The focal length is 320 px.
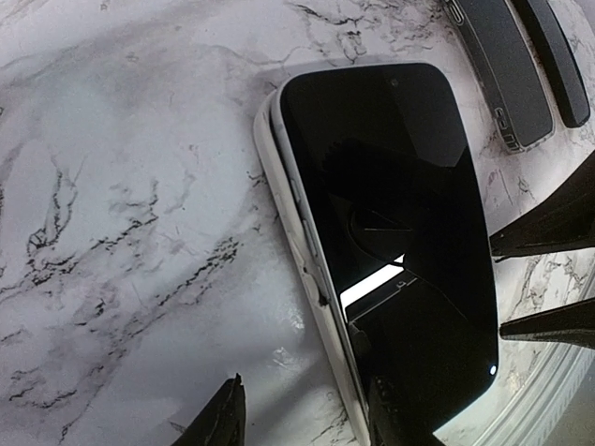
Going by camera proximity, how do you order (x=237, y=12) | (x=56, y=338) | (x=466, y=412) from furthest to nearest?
(x=466, y=412) → (x=237, y=12) → (x=56, y=338)

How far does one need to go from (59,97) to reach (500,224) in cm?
20.3

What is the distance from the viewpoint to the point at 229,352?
0.313ft

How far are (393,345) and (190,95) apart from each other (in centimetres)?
10.6

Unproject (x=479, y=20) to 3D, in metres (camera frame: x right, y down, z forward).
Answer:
(0.104, -0.118, 0.136)

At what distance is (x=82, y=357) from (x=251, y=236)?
2.71 inches

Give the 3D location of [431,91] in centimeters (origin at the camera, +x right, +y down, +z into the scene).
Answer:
(4.8, -4.8, 10.0)

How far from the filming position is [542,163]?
169 millimetres

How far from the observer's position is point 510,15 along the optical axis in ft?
0.502

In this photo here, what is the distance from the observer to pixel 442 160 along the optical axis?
101 millimetres

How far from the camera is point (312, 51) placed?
0.358ft

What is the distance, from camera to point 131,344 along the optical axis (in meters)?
0.084

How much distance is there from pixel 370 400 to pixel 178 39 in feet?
0.447

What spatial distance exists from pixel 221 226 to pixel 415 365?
0.271 feet

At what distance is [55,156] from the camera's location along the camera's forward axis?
7.7 centimetres

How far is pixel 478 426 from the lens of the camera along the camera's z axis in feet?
0.466

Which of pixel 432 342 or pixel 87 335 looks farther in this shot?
pixel 432 342

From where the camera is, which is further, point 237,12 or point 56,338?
point 237,12

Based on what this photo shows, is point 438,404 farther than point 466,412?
No

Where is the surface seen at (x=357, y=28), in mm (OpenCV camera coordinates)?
(25, -84, 117)

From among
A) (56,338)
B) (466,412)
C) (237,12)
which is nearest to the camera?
(56,338)

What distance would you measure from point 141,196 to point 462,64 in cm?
16.6

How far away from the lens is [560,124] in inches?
7.38
